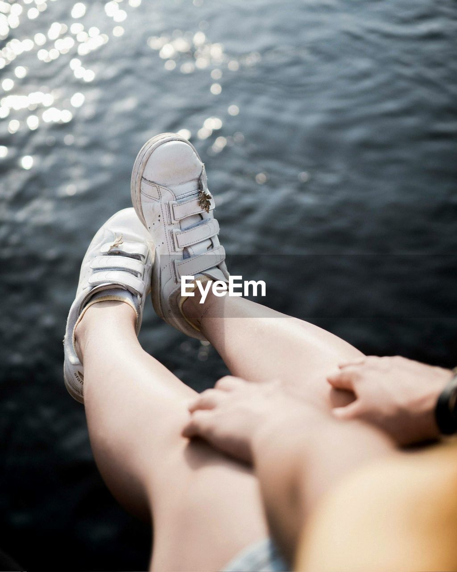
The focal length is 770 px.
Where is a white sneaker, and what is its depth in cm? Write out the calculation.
Position in the image: (177, 222)
Endpoints: (165, 133), (191, 336)
Size in the image = √((191 − 165)² + (336 − 133)²) = 205 px
Actual size ≈ 24.0 cm
Distance = focal length × actual size / size in the image = 770 × 24.0 / 205 = 90.1 cm
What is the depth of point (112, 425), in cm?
64.7
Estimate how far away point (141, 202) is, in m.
0.92
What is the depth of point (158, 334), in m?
0.95
